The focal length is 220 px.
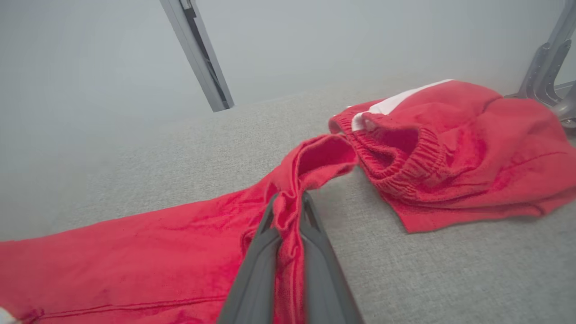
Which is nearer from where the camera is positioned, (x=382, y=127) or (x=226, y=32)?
(x=382, y=127)

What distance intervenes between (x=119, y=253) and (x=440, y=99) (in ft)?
0.974

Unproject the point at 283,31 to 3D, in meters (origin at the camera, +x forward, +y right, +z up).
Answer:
(0.551, -0.008, 0.373)

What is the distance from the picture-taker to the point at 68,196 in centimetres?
25.5

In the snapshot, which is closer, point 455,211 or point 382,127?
point 455,211

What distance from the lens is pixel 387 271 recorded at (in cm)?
13.7

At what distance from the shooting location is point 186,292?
0.454 ft

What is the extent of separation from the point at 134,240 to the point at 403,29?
73.4 cm

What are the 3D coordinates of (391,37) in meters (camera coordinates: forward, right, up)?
(0.579, 0.280, 0.380)

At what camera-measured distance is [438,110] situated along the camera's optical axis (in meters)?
0.179

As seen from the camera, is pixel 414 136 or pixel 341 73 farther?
pixel 341 73

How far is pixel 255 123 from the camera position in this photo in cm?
30.0

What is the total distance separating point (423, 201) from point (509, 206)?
58mm

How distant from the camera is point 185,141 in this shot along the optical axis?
298 millimetres

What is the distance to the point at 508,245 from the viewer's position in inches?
5.27

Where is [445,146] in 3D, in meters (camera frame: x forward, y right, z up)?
(0.135, 0.099, 0.020)

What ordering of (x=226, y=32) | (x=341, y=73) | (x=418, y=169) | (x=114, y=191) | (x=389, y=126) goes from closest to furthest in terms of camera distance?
1. (x=418, y=169)
2. (x=389, y=126)
3. (x=114, y=191)
4. (x=226, y=32)
5. (x=341, y=73)

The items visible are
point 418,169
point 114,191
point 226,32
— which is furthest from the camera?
point 226,32

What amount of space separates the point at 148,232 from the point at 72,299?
6.3 cm

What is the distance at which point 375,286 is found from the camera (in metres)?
0.133

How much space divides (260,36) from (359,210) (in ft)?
1.837

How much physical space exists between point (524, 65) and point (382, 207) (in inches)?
36.50

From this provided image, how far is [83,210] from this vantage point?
0.744 feet
